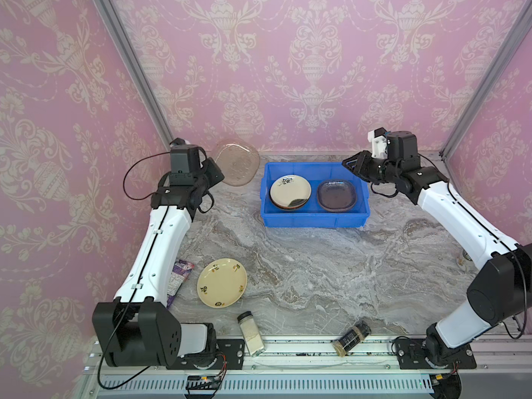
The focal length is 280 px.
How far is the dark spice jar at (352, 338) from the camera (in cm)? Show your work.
Actual size ≈ 11.3 cm
Edge pixels: (336, 351), (368, 324)
Size in pixels = √((368 - 336)² + (351 - 324)²) = 42 px
Distance from the camera = focal length · actual size / size in pixels = 280 · 11.3 / 42 = 75.3 cm
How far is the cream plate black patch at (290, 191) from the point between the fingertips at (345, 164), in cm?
29.9
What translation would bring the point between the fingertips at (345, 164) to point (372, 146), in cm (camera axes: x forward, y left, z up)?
-7.6, -6.0, 4.1
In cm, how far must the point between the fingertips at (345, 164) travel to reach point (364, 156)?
11.2
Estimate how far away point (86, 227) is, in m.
0.757
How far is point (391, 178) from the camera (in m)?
0.686
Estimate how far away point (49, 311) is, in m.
0.643
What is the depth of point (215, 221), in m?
1.025
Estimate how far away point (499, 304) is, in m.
0.445
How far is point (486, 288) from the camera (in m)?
0.460
